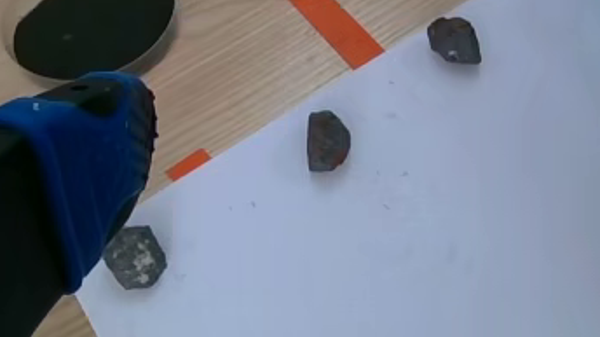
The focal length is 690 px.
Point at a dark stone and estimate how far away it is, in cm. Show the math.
Location: (330, 140)
Opposite edges: (328, 110), (328, 170)
Size in pixels = 170 - 110 = 60 px
Physical size ~ 2.6 cm
Depth = focal length * physical size / size in pixels = 690 * 2.6 / 60 = 29.9 cm
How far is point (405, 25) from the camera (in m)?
0.354
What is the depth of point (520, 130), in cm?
31.8
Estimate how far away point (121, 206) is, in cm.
10.4
